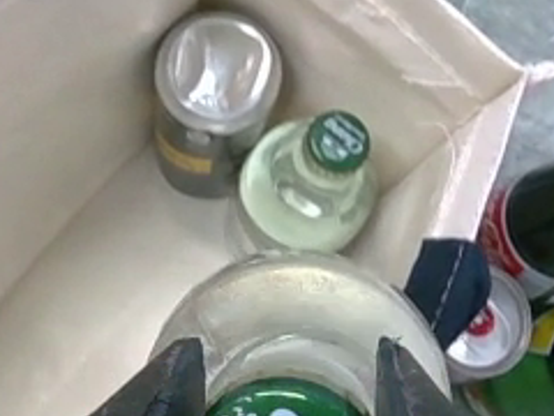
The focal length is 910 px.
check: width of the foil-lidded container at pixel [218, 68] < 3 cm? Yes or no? no
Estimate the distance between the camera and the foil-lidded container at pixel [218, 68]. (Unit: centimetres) about 39.6 cm
